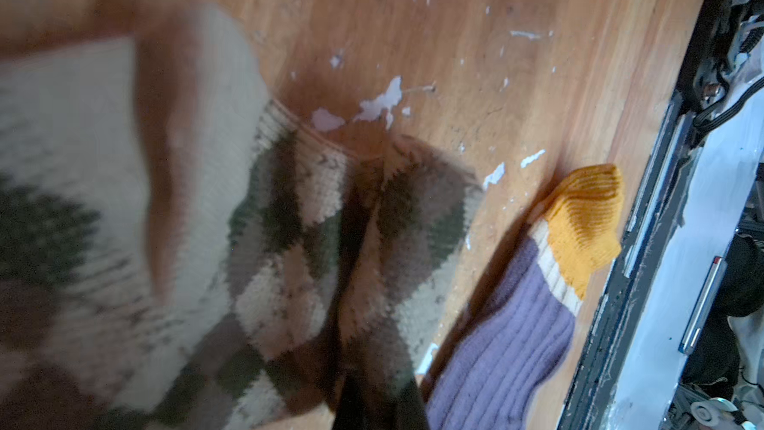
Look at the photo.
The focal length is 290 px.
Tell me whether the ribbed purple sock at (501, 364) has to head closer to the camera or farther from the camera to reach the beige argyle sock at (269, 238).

closer

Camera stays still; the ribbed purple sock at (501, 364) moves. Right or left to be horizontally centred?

left

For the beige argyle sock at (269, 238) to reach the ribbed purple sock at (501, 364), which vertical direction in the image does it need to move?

down

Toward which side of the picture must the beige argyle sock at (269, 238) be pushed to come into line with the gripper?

right

